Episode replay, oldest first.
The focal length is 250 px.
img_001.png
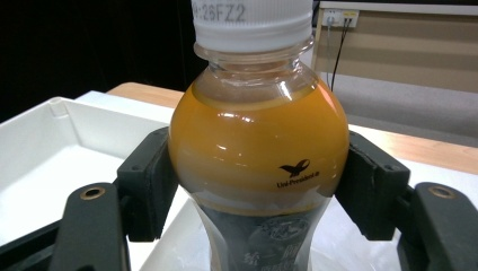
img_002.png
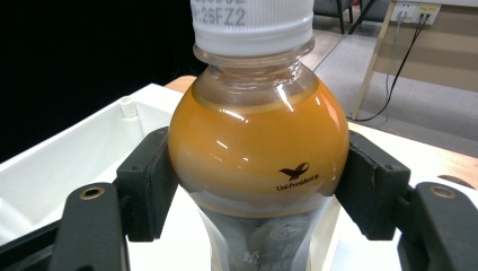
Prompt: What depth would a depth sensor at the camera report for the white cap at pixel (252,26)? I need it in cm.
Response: Looks like 5.9 centimeters.

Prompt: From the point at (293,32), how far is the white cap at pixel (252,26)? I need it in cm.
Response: roughly 1.1 centimeters

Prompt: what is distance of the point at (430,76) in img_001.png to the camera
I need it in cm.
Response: It's roughly 123.5 centimeters from the lens.

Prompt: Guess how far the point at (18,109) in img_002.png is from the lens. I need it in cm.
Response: The camera is 83.3 centimeters from the point at (18,109) in img_002.png.

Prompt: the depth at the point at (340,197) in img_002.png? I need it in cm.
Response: It's about 9.4 centimeters away.

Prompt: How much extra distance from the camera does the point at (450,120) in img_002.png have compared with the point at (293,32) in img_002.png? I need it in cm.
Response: About 149.2 centimeters.

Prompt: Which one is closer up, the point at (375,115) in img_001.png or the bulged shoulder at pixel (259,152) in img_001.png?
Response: Pretty sure it's the bulged shoulder at pixel (259,152) in img_001.png.

